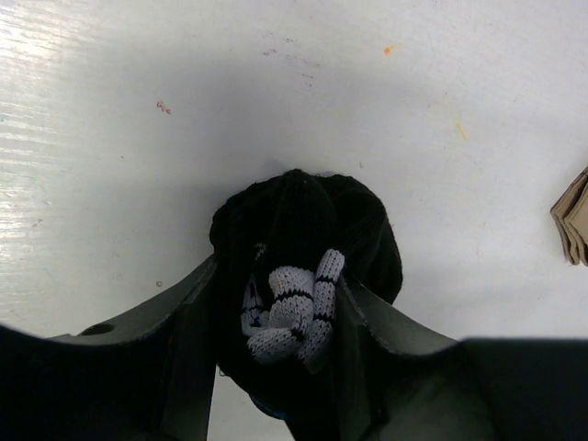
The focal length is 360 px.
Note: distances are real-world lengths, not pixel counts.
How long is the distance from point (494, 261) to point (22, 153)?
0.946 ft

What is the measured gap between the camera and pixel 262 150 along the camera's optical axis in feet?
0.525

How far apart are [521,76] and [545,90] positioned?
27 mm

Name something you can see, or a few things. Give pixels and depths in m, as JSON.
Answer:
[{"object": "balled black sock", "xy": [303, 216], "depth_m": 0.128}]

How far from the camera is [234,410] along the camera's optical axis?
205 mm

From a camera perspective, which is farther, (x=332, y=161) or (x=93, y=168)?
(x=332, y=161)

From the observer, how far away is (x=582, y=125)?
25.7cm

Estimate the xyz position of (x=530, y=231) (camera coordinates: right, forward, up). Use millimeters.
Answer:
(183, 273, -6)

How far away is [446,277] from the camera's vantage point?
24.7 cm

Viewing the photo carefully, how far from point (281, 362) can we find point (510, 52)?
21.1 centimetres

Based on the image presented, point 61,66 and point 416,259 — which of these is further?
point 416,259

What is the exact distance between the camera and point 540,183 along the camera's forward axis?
0.259 meters

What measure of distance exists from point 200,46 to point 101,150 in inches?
2.13

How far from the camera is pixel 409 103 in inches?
7.30

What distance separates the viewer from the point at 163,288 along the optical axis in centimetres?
16.2

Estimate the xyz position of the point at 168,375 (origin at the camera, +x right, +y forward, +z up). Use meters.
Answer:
(-0.025, 0.073, -0.031)

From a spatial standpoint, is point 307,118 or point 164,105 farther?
point 307,118

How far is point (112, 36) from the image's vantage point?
123 millimetres
